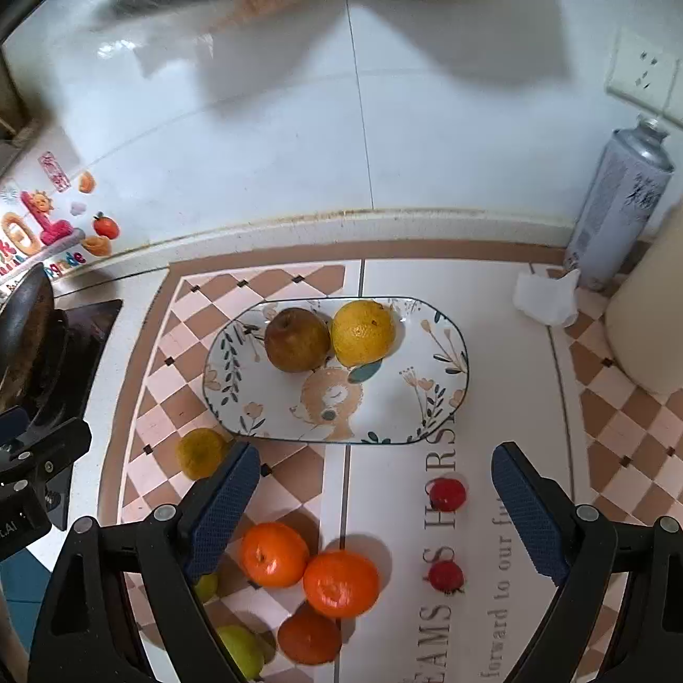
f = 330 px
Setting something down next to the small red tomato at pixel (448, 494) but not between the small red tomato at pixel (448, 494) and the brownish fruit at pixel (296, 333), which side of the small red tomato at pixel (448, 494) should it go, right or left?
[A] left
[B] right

B

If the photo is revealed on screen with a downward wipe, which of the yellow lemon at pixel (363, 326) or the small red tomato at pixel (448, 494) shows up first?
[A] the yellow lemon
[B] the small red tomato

A

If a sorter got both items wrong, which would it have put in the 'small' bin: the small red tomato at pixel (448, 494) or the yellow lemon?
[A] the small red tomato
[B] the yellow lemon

B

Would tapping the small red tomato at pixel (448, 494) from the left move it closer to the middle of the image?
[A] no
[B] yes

A

